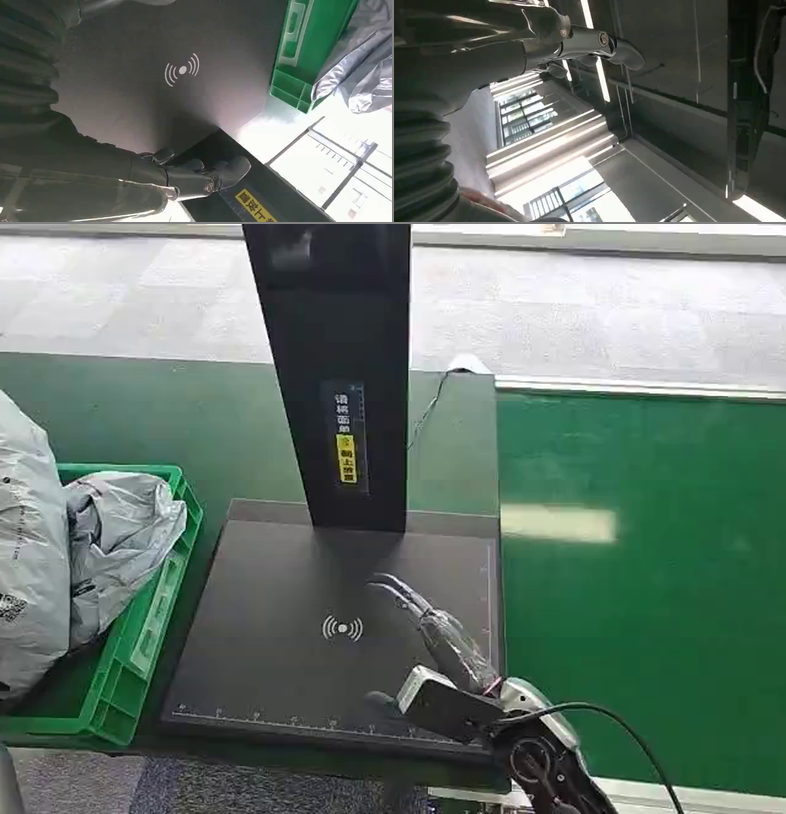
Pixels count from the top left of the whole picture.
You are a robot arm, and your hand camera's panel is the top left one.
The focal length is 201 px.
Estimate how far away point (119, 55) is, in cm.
18.4
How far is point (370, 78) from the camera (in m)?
0.27
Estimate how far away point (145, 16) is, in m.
0.18
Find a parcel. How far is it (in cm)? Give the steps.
Location: (365, 69)
Endpoints: (351, 17), (351, 111)
Size in pixels = 111 - 17 = 94 px
Physical size ≈ 13.6 cm
Depth = focal length × physical size / size in pixels = 201 × 13.6 / 94 = 29.1 cm
